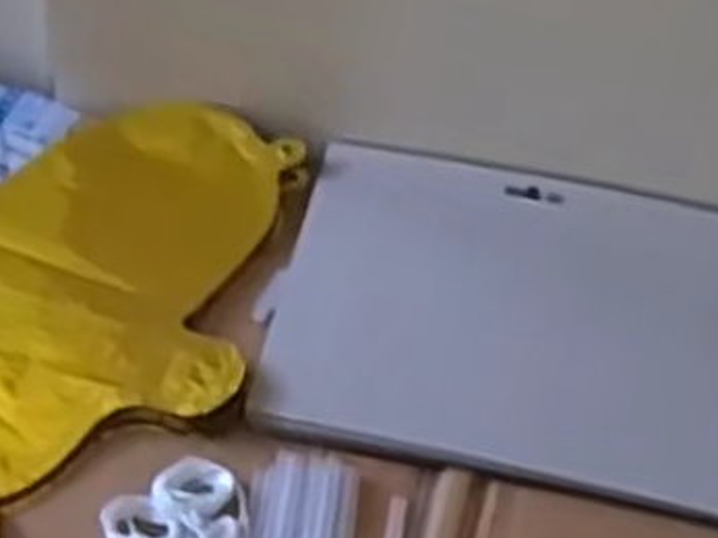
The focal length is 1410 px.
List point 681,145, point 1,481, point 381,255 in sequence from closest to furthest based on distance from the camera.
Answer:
1. point 1,481
2. point 381,255
3. point 681,145

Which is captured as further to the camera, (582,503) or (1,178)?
(1,178)

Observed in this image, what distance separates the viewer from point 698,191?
0.716 metres

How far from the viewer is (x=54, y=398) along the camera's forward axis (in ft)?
1.803

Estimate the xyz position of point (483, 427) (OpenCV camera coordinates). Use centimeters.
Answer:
(4.9, 6.3, 56.5)

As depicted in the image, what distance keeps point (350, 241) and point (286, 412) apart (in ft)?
0.335

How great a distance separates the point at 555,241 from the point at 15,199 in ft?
0.804

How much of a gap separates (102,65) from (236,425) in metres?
0.237

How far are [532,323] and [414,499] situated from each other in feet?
0.339

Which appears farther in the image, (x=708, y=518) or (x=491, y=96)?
(x=491, y=96)

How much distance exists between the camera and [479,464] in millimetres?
556

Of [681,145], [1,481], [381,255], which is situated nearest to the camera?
[1,481]

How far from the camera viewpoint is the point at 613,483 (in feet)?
1.812

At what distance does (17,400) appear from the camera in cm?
54.6

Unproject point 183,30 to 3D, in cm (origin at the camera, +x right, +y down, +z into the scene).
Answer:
(-8.8, -12.0, 71.3)

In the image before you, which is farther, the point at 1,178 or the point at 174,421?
the point at 1,178

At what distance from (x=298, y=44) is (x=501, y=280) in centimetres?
18.8

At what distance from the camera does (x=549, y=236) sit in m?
0.638

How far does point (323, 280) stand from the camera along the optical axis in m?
0.612

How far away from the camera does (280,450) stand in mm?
547

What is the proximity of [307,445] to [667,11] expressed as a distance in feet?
0.987

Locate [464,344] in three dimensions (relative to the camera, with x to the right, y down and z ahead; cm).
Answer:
(4.4, 3.2, 59.5)

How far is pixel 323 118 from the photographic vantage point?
29.25 inches
